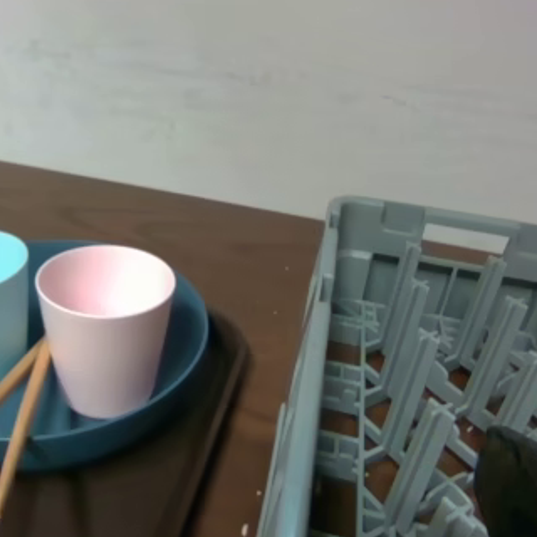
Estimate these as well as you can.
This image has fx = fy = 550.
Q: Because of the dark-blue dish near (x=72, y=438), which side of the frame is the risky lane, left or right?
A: Left
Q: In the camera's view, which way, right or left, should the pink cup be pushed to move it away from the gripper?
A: Left
